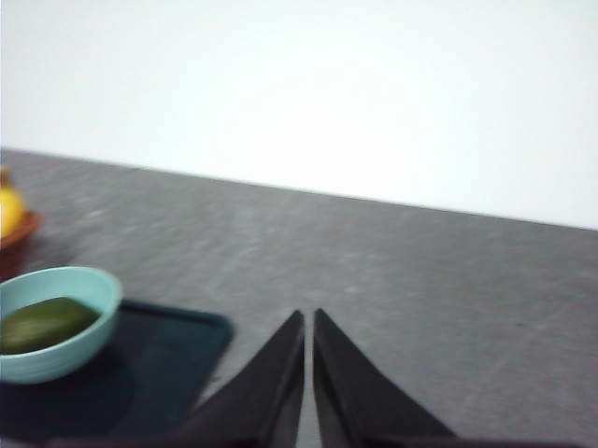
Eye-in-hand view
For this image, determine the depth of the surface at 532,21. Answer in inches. 22.5 in.
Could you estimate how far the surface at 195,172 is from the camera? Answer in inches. 31.3 in.
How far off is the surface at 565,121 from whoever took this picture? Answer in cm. 61.7 cm.
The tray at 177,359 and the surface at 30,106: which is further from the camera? The surface at 30,106.
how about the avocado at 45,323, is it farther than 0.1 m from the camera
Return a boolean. True
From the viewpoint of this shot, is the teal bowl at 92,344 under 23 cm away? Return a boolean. False
